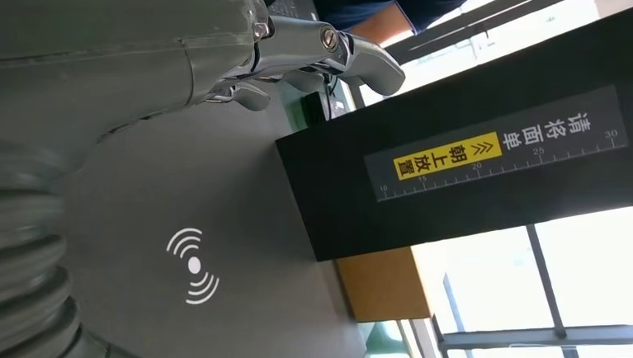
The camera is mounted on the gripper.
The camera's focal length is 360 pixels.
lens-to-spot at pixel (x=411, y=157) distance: 35 centimeters
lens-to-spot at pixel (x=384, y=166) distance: 36 centimeters
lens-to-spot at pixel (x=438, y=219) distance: 36 centimeters
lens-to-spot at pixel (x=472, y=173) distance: 33 centimeters
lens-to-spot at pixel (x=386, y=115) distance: 35 centimeters
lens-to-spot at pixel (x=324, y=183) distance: 40 centimeters
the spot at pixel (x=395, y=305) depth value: 46 centimeters
